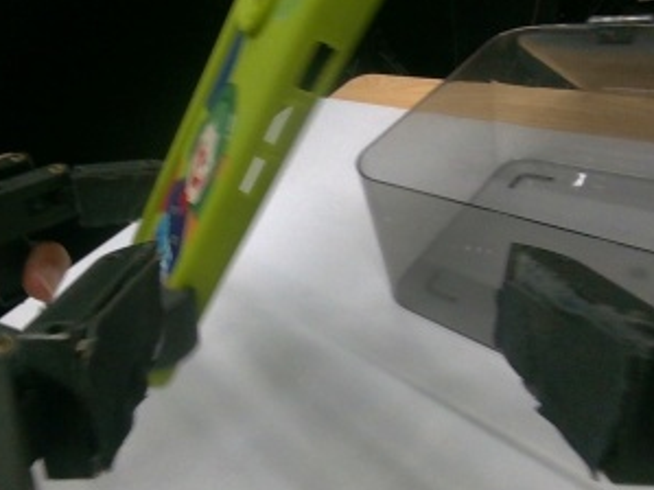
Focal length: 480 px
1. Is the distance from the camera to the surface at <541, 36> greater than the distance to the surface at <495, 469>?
Yes.
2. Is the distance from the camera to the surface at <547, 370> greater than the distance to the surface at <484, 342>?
No.
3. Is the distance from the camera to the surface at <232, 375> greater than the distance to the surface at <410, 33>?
No.
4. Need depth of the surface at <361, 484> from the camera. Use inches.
~8.8 inches.
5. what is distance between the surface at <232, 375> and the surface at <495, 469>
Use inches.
~6.0 inches.
